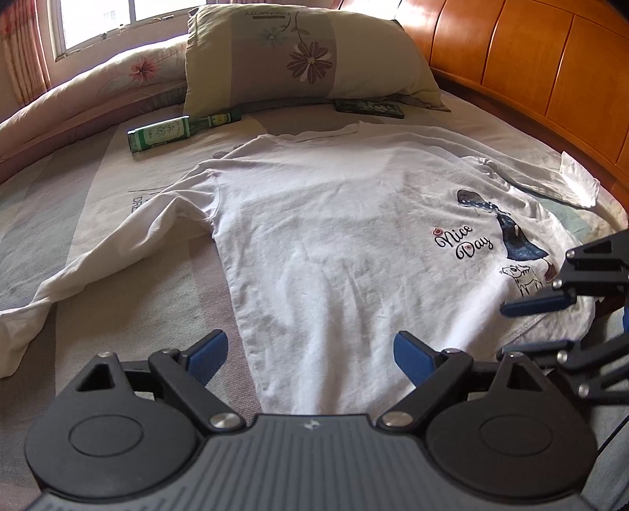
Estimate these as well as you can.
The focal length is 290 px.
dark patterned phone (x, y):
(369, 108)
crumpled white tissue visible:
N
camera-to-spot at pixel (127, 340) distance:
8.7 in
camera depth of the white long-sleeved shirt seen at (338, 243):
11.8 in
